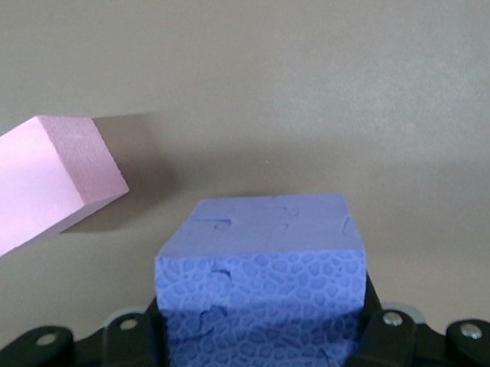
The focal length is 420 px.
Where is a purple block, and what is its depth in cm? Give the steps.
Position in the image: (261, 274)
Opposite edges: (157, 288), (364, 288)
Size in pixels = 364 - 157 = 207 px
Physical size ≈ 5.9 cm
Distance = focal length * physical size / size in pixels = 420 * 5.9 / 207 = 12.0 cm
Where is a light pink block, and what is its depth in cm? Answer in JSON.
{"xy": [49, 174], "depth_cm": 23.3}
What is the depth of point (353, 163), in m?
0.284
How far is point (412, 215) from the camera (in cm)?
28.1
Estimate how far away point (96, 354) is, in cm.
10.7
